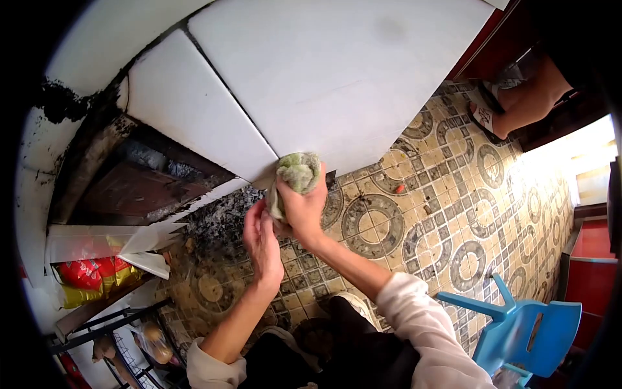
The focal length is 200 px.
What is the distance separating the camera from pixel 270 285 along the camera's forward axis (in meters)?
0.286

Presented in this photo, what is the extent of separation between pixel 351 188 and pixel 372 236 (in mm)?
161

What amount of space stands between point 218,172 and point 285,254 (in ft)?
1.228

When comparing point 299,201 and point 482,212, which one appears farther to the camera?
point 482,212

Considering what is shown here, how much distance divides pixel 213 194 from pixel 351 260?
26.4cm

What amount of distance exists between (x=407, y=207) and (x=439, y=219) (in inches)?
5.20

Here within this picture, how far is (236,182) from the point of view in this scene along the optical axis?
319mm

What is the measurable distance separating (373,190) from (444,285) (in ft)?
1.412

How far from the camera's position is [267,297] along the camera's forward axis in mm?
285

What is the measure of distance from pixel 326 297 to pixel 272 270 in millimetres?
352

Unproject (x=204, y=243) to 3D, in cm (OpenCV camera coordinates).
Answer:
(-39.7, 12.8, 60.2)

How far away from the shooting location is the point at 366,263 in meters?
0.302

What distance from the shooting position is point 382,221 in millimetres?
592

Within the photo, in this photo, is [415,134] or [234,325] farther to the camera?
[415,134]

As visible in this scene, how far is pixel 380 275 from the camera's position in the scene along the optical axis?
0.965 ft

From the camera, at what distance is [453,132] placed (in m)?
0.610

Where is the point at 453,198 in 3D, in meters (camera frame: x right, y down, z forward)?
(0.474, -0.029, 0.593)

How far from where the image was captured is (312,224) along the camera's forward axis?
0.998 ft

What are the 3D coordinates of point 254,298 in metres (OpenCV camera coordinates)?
(-0.097, 0.137, 0.266)

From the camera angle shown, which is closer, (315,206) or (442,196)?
(315,206)

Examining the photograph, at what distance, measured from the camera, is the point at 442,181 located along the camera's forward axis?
23.62 inches
